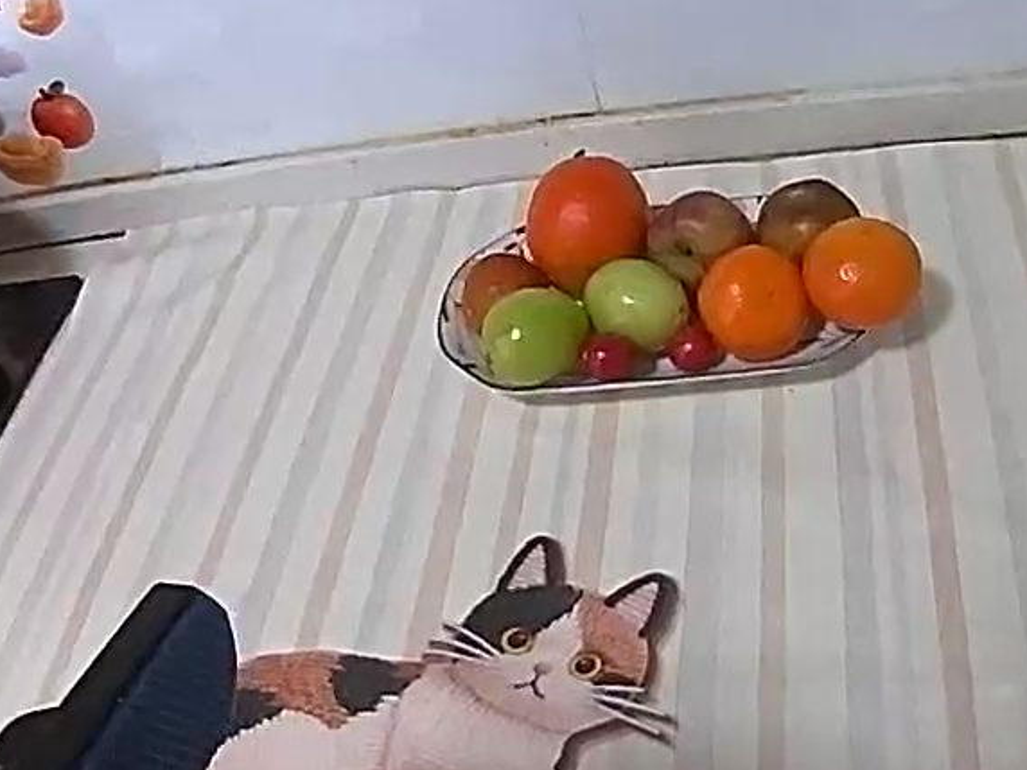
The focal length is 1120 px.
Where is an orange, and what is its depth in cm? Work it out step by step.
Position in the image: (860, 268)
Opposite edges: (821, 231), (903, 313)
Apparent span = sqrt((903 - 821)**2 + (313 - 231)**2) = 116 px
Actual span ~ 6.3 cm
Distance from the camera = focal length * actual span / apparent span = 1120 * 6.3 / 116 = 60.8 cm
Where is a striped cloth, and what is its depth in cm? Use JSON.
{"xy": [911, 542], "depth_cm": 53.9}
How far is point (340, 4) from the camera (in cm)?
75.0
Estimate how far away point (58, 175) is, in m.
0.862
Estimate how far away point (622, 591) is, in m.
0.545
